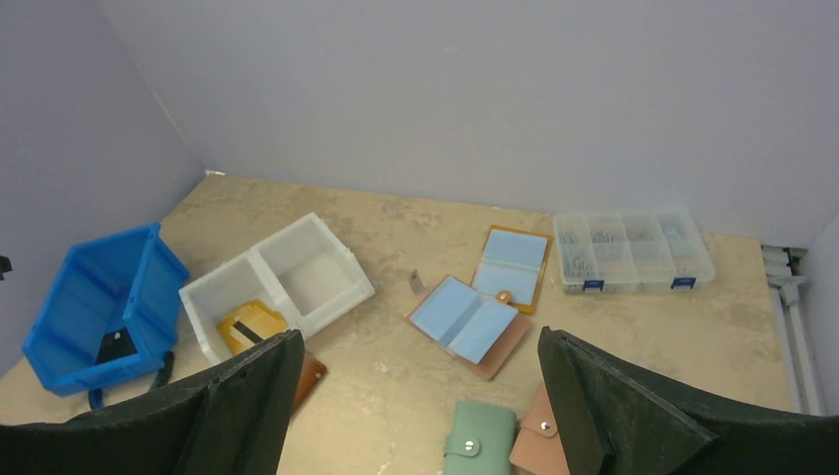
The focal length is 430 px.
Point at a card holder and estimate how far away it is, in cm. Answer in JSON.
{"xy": [479, 440], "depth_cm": 48.9}
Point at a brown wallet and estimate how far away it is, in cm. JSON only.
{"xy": [537, 455], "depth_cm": 46.9}
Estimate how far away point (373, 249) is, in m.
0.762
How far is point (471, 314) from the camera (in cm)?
62.1
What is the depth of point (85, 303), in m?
0.709
